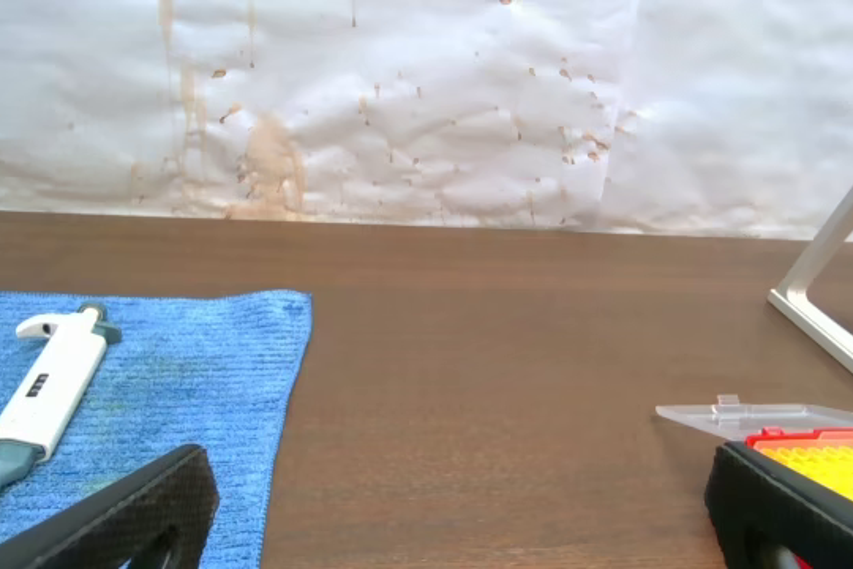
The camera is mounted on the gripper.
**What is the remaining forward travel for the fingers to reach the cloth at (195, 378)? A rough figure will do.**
20 cm

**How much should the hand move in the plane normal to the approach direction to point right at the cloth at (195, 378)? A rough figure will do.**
19 cm left, then 14 cm down

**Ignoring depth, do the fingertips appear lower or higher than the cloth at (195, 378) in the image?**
lower

